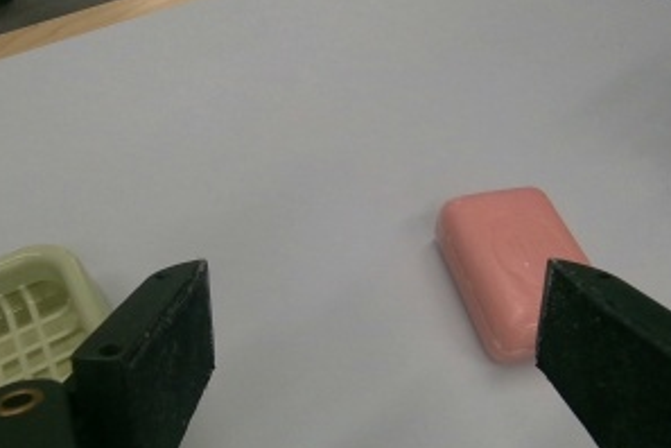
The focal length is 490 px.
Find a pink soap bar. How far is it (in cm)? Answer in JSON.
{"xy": [502, 234], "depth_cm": 21.3}
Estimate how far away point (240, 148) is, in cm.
28.1
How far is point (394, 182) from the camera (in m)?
0.268
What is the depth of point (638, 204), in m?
0.265
